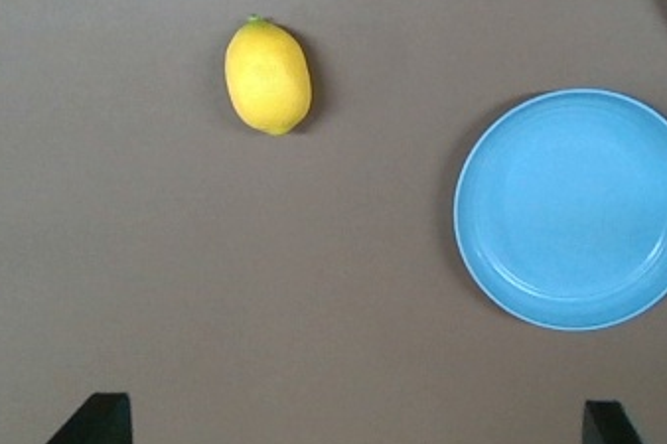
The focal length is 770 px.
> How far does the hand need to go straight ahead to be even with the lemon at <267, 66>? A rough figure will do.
Roughly 40 cm ahead of the tips.
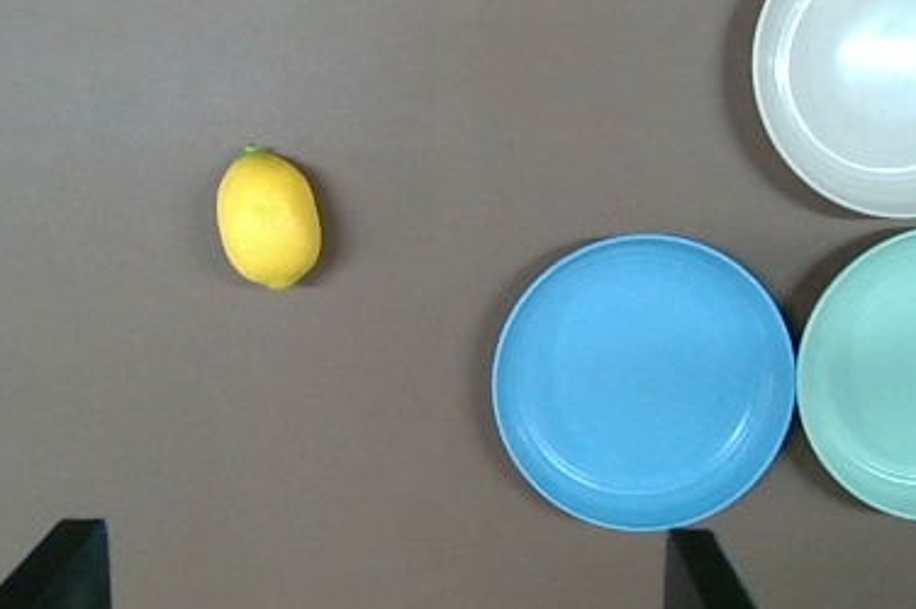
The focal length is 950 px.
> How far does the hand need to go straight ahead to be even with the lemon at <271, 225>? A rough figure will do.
Roughly 40 cm ahead of the tips.
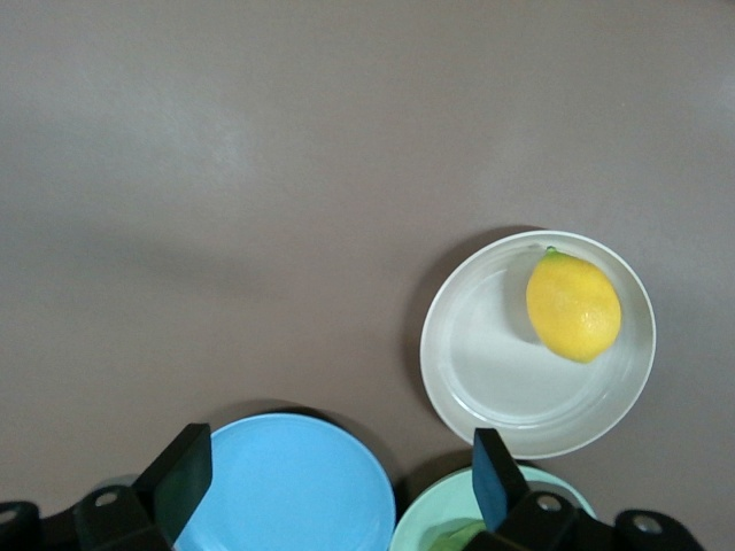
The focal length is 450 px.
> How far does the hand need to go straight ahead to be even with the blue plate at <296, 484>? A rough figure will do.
Roughly 22 cm ahead of the tips.
